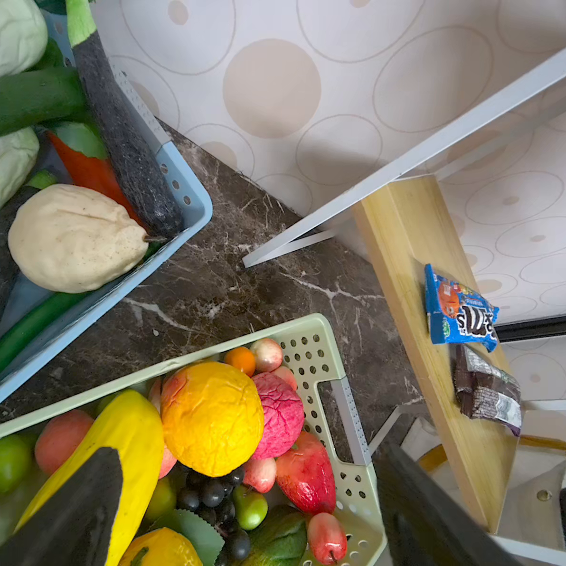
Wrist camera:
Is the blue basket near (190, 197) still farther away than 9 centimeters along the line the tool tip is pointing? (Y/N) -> Y.
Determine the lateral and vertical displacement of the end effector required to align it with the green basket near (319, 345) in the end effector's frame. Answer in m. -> Right 0.076 meters, down 0.108 meters.
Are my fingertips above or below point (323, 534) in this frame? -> Above.
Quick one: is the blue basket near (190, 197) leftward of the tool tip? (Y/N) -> Y.
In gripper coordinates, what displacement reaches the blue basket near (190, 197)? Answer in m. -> Left 0.044 meters, up 0.030 meters, forward 0.206 meters.
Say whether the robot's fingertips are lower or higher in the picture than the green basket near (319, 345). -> Lower.
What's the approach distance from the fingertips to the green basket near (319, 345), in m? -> About 0.201 meters.
